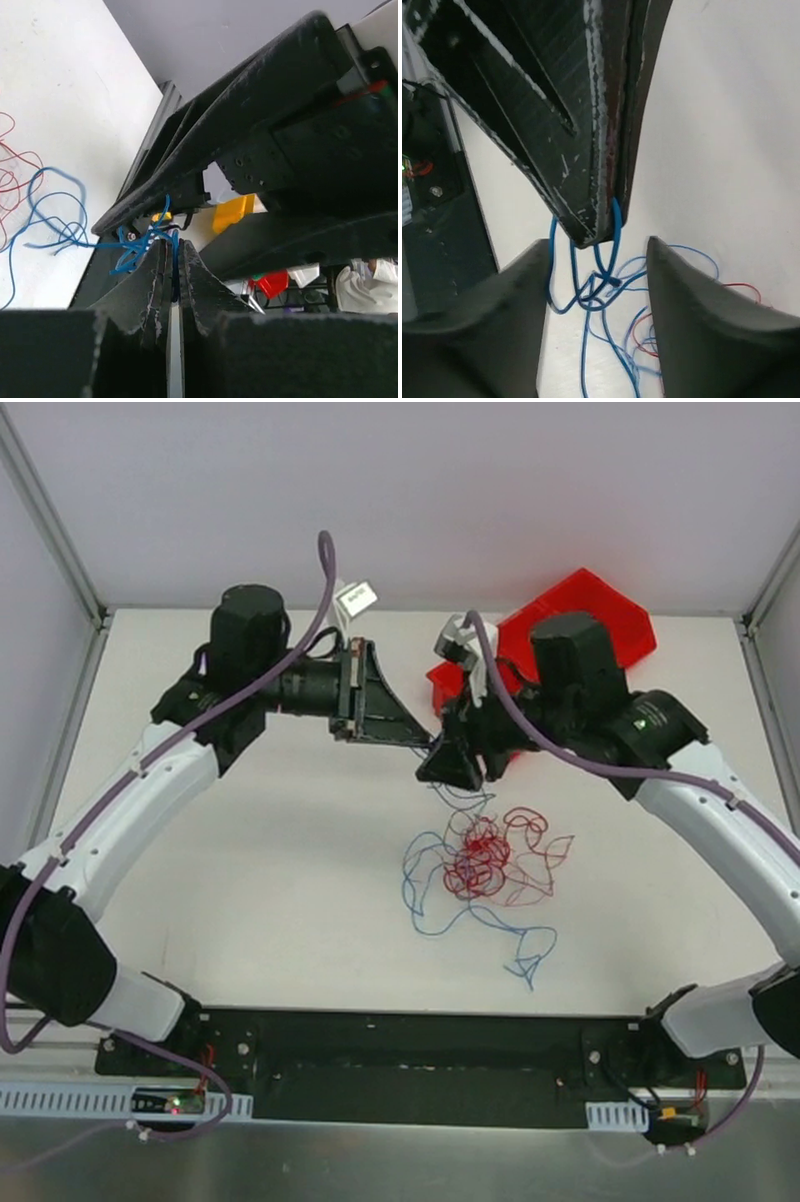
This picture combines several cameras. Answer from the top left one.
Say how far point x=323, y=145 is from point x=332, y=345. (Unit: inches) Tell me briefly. A string stretched from point x=323, y=145 to point x=332, y=345 would measure 4.8in.
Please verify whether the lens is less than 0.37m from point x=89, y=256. no
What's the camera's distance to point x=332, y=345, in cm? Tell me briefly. From the lens, point x=332, y=345 is about 3.1cm away.
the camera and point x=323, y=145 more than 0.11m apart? yes
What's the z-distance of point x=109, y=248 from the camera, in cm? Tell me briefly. The distance from the camera to point x=109, y=248 is 56.1cm.
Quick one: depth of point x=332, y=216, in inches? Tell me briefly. Relative to the camera, point x=332, y=216 sits at a depth of 5.7in.
